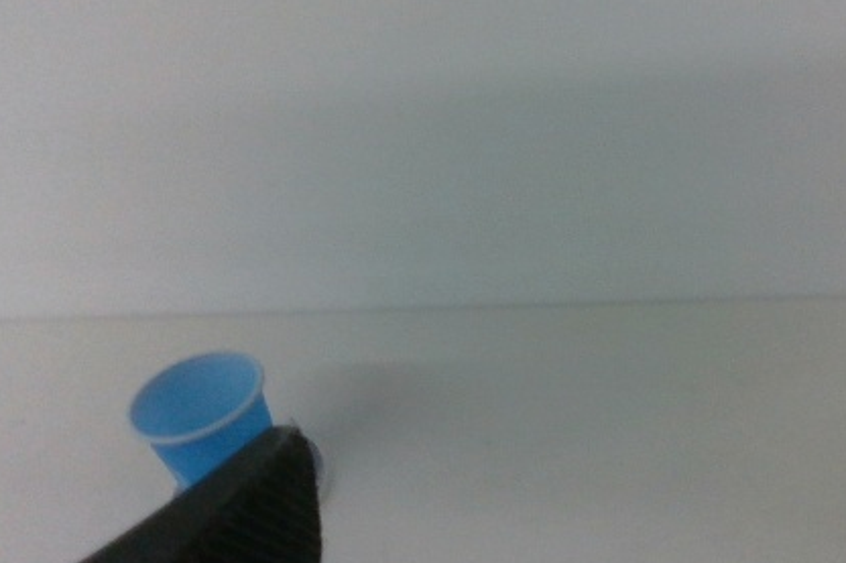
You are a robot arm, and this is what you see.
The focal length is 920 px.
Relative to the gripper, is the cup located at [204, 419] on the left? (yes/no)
yes
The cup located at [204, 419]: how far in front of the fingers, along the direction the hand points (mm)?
~348 mm
